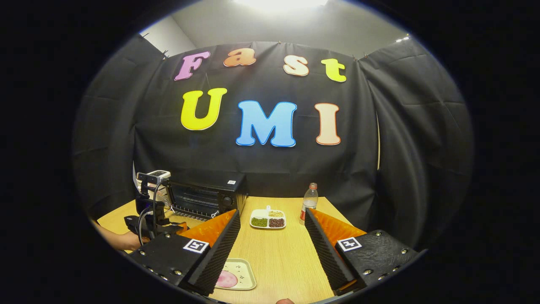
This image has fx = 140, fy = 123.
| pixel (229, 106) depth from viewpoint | 74.4 cm |
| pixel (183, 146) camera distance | 74.9 cm |
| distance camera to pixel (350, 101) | 77.8 cm |
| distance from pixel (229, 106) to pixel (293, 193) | 71.8 cm |
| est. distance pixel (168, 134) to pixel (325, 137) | 104.8 cm |
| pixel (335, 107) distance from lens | 77.5 cm |
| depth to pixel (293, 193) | 79.0 cm |
